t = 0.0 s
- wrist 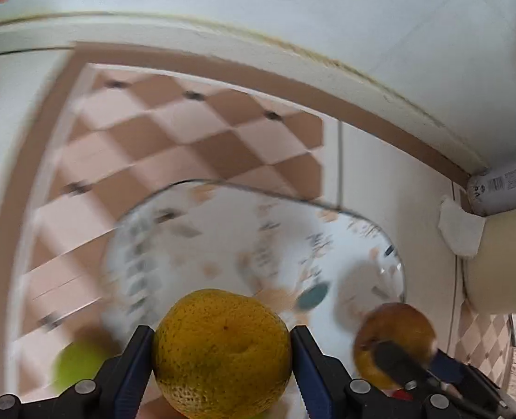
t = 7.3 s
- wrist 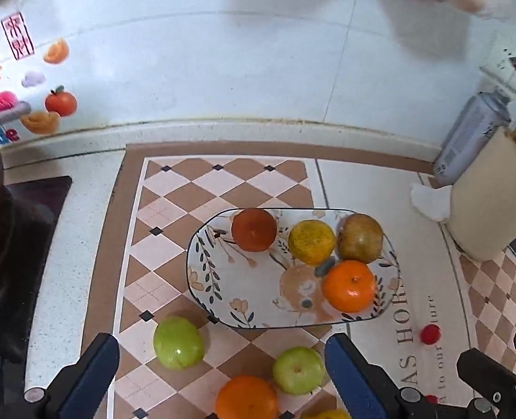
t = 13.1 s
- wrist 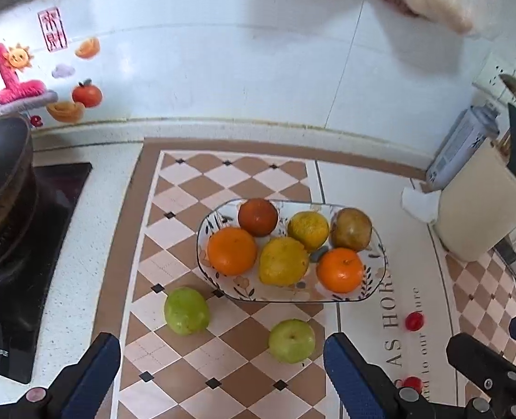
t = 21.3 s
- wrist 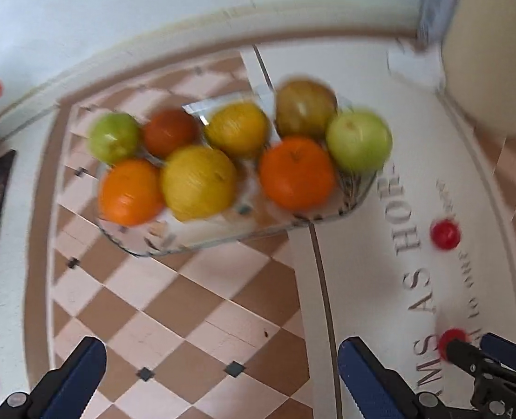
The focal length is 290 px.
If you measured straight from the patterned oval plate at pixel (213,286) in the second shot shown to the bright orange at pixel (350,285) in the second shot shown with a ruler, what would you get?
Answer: 16.0 cm.
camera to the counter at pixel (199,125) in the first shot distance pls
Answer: 26.7 cm.
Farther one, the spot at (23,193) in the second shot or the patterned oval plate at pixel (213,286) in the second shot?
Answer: The spot at (23,193) in the second shot.
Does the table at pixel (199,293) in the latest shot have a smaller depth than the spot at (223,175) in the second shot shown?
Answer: Yes.
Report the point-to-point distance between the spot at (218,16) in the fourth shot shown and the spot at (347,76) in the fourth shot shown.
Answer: 19.9 cm.
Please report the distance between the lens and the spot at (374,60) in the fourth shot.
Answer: 34.2 cm.
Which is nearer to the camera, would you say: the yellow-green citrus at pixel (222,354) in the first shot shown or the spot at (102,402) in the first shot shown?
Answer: The spot at (102,402) in the first shot shown.
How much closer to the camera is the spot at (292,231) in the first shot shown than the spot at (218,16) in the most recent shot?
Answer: 9.5 cm.
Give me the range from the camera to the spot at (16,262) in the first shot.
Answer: 18.0 cm.
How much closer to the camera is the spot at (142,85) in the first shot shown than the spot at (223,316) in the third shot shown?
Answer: 8.7 cm.
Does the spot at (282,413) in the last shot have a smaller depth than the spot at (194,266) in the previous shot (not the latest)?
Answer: Yes.
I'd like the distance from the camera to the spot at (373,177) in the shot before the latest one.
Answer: 54.7 cm.
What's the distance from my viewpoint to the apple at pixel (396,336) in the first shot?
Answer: 15.5 cm.
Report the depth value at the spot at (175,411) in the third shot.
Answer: 26.5 cm.
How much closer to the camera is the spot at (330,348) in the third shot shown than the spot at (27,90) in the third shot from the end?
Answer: 22.8 cm.
